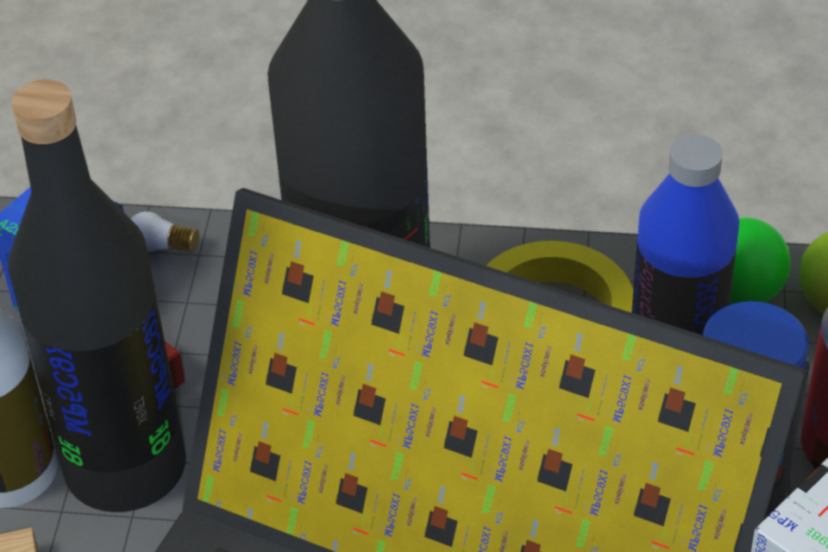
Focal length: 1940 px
Determine whether the bottle at (91,319) or the bulb at (166,234) is closer to the camera. -> The bottle.
In terms of distance to the camera, which is greater: the spot at pixel (792,106) or the spot at pixel (210,310)? -> The spot at pixel (792,106).
What depth does the camera see the spot at pixel (413,209) at in meters? -> 1.132 meters.
Now find how far the bulb at (166,234) is from the bottle at (91,319). Use meters. -> 0.262 meters.
How far into the scene is the spot at pixel (586,294), counting from the camera in meters? -> 1.281 meters.
how far away is the spot at pixel (299,113) from the camera in this shot
Use meters. -> 1.064 meters.
What's the distance to the spot at pixel (209,521) from the camera position in meters? -> 1.151 meters.
I'm wondering how far the spot at pixel (209,521) is from the spot at pixel (586,294). Use meters. -> 0.300 meters.
